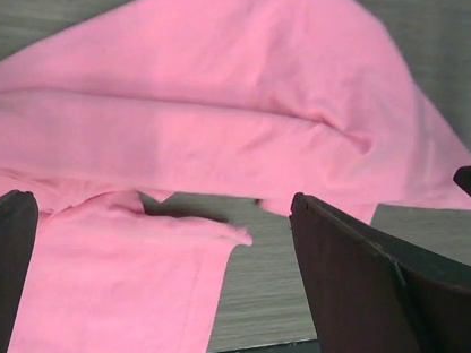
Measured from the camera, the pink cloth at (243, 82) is 31.6 cm away.
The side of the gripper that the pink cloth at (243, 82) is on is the right.
